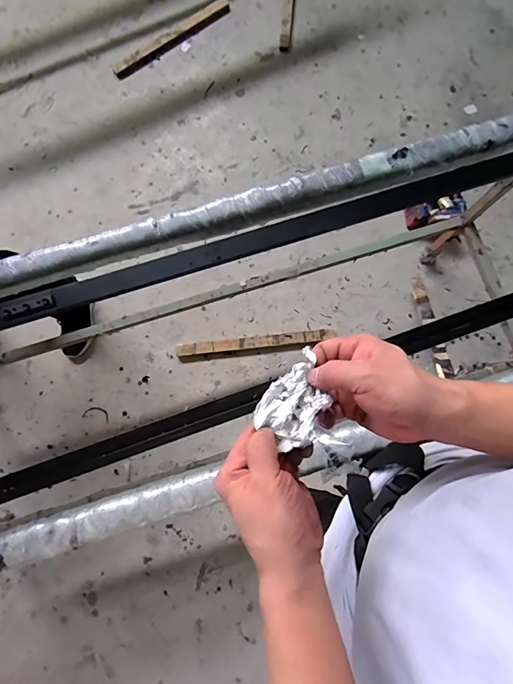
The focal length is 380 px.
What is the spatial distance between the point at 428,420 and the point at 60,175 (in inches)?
68.75

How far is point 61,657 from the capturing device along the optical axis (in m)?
1.27

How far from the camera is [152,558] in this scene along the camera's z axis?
131.3 cm

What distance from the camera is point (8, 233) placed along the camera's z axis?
59.93 inches

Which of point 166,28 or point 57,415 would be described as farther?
point 166,28

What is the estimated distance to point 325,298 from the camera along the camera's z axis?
1.48 metres

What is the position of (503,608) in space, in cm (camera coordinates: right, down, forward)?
(15.1, 16.3, 23.4)

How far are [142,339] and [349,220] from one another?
3.164ft

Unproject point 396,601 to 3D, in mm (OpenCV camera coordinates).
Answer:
(109, 201, 298)

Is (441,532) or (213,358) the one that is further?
(213,358)

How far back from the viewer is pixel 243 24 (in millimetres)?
1752

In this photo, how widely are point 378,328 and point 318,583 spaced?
123.5 centimetres

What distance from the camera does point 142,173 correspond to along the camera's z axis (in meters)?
1.59

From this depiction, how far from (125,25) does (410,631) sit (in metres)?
2.39

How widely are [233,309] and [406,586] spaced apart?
1212 mm

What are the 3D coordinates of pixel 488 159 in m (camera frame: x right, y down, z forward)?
(0.435, -0.343, 0.719)

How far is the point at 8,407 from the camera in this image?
1411 mm

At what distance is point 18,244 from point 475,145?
156.1cm

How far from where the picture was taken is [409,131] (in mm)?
1593

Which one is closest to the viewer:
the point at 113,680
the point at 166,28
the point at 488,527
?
the point at 488,527

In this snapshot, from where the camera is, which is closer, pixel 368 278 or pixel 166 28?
pixel 368 278

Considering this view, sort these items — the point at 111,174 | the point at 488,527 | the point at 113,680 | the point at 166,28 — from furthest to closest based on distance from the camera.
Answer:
1. the point at 166,28
2. the point at 111,174
3. the point at 113,680
4. the point at 488,527

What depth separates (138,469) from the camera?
1.37 meters
